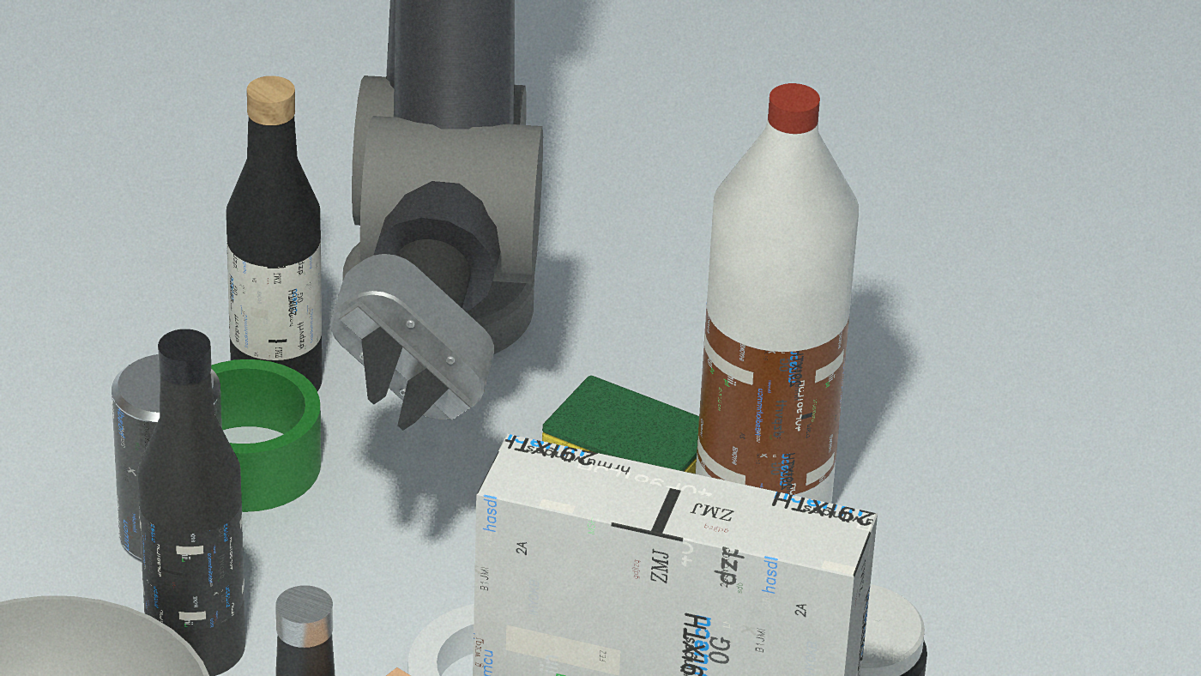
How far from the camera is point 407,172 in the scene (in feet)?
7.822

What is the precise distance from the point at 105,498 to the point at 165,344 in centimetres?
27.4

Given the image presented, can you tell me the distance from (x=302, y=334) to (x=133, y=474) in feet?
0.618

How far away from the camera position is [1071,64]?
9.507ft

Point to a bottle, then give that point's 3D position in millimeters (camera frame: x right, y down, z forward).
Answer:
(274, 242), at (-206, -60, 2461)

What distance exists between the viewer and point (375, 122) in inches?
94.90

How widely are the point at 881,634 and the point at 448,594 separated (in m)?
0.332

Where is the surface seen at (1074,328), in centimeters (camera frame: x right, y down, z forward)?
(32.2, -0.7, 264.2)

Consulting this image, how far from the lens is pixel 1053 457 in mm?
2532

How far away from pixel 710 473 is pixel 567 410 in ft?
0.399

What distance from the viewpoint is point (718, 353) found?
2383mm

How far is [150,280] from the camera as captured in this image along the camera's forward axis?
2648 mm

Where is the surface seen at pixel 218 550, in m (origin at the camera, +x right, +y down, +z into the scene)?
(-0.224, 0.124, 2.282)

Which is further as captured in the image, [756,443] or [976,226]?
[976,226]

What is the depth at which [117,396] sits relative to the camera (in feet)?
7.731

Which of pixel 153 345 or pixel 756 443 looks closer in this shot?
pixel 756 443

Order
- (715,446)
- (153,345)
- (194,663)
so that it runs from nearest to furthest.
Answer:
(194,663) → (715,446) → (153,345)

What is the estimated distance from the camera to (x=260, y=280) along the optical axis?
2481 mm
